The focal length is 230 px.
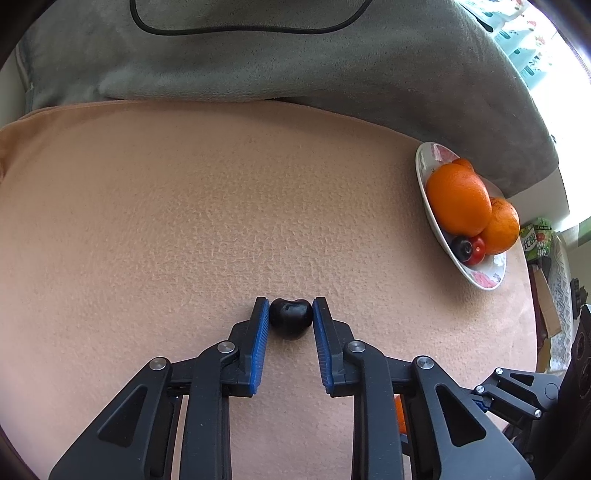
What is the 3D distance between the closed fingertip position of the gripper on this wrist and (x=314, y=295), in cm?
1.8

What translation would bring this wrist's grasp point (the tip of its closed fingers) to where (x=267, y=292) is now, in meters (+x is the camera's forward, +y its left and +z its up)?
(0.002, 0.014, 0.007)

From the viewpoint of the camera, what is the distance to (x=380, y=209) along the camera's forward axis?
181 millimetres

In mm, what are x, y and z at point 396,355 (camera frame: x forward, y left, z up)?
(140, -77, -80)

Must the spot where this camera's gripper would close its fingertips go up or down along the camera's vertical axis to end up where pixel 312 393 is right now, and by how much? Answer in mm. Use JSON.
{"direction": "down", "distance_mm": 55}

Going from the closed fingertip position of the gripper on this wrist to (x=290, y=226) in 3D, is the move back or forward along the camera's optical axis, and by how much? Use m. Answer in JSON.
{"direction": "forward", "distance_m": 0.021}

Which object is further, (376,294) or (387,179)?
(387,179)

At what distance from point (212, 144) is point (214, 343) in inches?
5.52

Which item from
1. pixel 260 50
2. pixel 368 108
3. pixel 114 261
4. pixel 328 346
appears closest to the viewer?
pixel 328 346

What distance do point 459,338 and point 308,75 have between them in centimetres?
26.8

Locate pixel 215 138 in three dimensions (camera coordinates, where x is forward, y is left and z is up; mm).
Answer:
(159, 60, 85)

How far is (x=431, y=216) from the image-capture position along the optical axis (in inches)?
6.22

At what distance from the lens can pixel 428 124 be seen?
0.196 meters

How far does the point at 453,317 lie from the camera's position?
0.541ft

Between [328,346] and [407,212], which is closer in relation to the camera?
[328,346]

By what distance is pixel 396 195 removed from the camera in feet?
0.639

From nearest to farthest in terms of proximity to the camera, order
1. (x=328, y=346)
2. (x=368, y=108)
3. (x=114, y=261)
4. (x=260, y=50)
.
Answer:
1. (x=328, y=346)
2. (x=114, y=261)
3. (x=260, y=50)
4. (x=368, y=108)

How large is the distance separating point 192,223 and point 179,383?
9.7 centimetres

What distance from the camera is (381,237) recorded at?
6.75 inches

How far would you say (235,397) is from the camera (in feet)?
0.342

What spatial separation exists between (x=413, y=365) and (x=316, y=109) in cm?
21.2

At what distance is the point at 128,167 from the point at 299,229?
0.136 m

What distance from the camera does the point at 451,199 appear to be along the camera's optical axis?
0.159 m

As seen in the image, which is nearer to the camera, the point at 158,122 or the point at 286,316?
the point at 286,316

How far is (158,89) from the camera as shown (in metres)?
0.140

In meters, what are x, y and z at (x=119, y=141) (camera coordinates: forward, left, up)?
(0.133, 0.141, 0.085)

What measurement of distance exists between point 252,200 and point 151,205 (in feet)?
0.227
